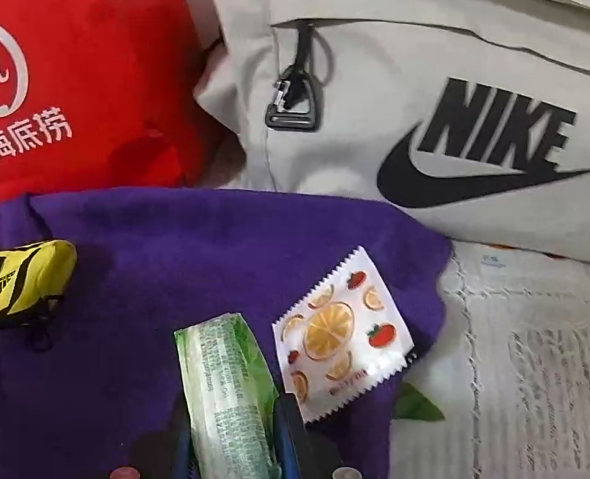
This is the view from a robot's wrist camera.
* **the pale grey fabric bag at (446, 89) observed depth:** 0.175m.
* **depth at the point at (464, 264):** 0.217m.
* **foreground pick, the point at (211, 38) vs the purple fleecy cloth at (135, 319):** The purple fleecy cloth at (135, 319).
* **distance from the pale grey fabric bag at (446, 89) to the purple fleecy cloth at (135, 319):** 0.215m.
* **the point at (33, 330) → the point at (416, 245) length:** 0.243m.
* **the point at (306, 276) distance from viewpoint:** 0.209m.
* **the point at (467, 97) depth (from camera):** 0.174m.
